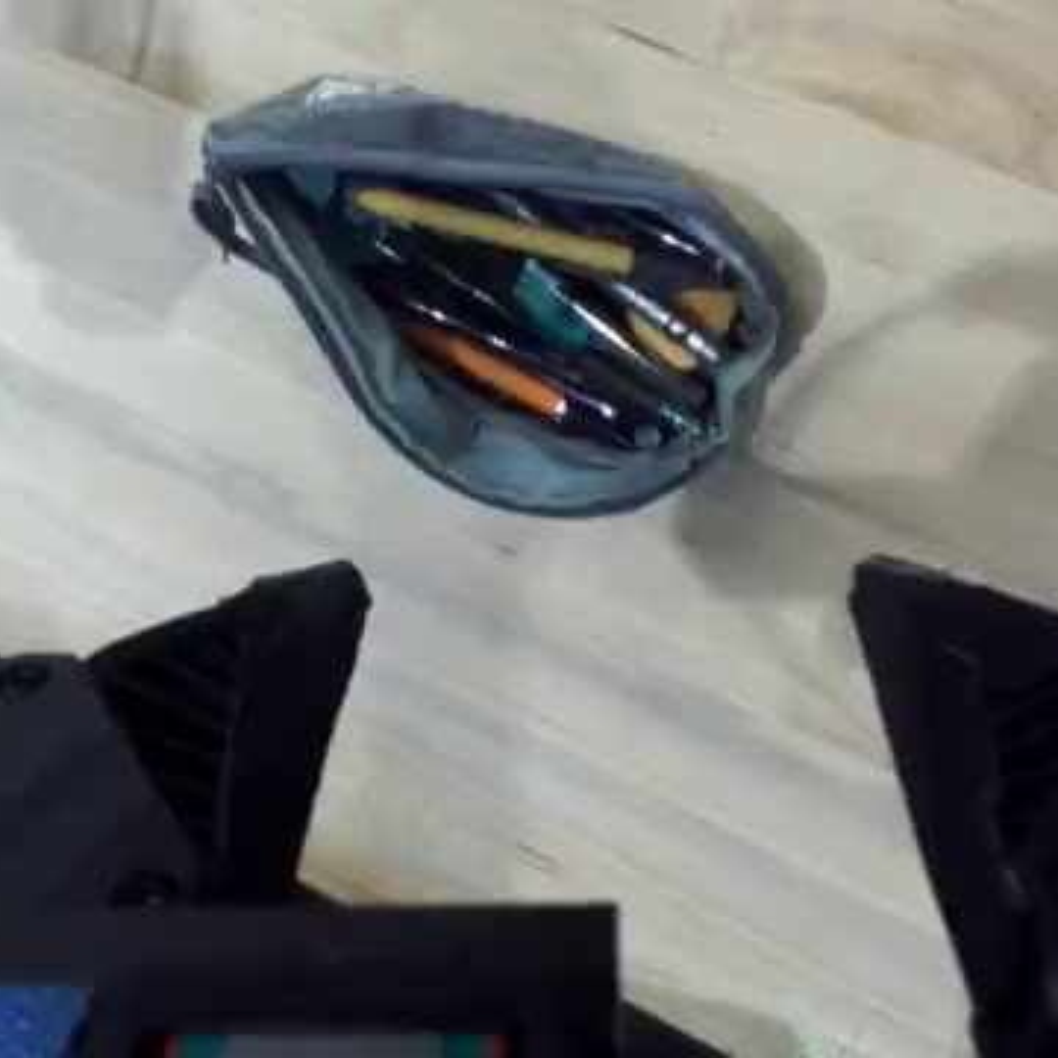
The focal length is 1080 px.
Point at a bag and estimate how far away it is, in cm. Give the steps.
Location: (342, 127)
Edges: (210, 231), (765, 382)
Size in pixels = sqrt((765 - 210)^2 + (382 - 231)^2) = 575 px
True size: about 20.6 cm
Depth = focal length * true size / size in pixels = 1080 * 20.6 / 575 = 38.7 cm
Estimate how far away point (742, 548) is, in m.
0.436
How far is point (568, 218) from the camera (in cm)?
39.4
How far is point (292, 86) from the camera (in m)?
0.452
